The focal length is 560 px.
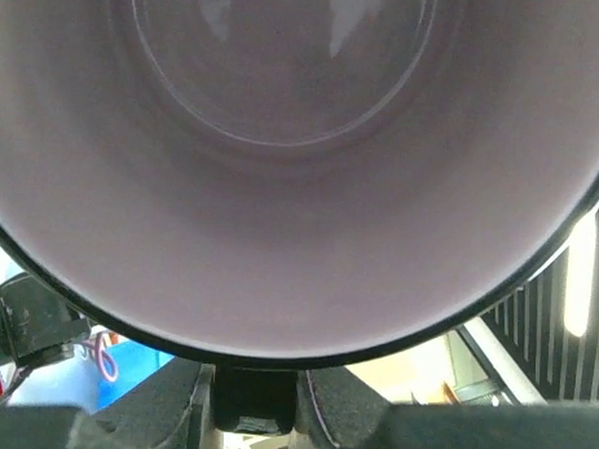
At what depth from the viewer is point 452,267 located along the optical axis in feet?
0.282

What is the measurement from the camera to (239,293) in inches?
3.72

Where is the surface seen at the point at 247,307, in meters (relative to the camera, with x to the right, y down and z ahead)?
(-0.009, 0.014, 0.092)

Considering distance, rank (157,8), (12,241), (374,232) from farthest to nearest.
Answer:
(157,8) > (374,232) > (12,241)

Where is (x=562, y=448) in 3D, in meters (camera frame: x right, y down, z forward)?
(0.016, 0.013, 0.034)

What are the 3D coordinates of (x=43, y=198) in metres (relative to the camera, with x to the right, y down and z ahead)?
(-0.040, -0.004, 0.084)

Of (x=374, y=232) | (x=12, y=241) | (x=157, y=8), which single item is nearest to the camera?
(x=12, y=241)

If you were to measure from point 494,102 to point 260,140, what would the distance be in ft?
0.194

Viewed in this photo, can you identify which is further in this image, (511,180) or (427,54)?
(427,54)

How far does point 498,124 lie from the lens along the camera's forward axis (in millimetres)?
92

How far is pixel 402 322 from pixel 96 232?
5.1 cm

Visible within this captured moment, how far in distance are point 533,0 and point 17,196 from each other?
82 millimetres

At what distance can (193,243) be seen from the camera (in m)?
0.102

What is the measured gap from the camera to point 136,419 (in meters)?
0.074

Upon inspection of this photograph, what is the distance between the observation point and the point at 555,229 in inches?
3.02

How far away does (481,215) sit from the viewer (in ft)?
0.287

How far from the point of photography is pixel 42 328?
1.595ft

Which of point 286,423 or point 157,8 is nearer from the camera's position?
point 286,423

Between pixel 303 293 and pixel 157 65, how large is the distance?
70 millimetres

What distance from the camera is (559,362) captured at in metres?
3.926

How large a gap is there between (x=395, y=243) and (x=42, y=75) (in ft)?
0.218

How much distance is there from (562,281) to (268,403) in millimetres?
3981
